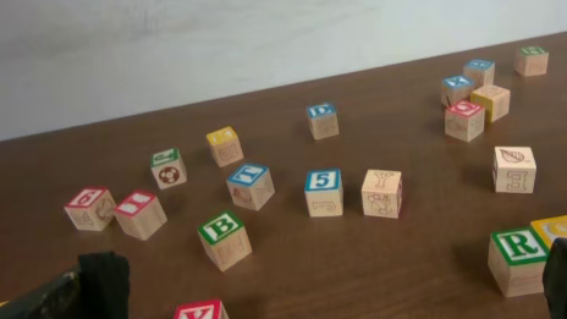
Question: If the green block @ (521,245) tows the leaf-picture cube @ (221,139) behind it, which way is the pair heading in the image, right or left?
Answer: Right

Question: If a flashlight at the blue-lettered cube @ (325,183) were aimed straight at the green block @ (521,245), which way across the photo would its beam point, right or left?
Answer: Right

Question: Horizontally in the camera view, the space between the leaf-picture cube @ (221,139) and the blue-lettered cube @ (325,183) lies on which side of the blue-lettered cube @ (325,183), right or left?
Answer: Left

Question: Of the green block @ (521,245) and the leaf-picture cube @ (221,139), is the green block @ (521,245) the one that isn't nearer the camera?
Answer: No

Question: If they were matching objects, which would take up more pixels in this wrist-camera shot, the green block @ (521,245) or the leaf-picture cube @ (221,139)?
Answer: The green block

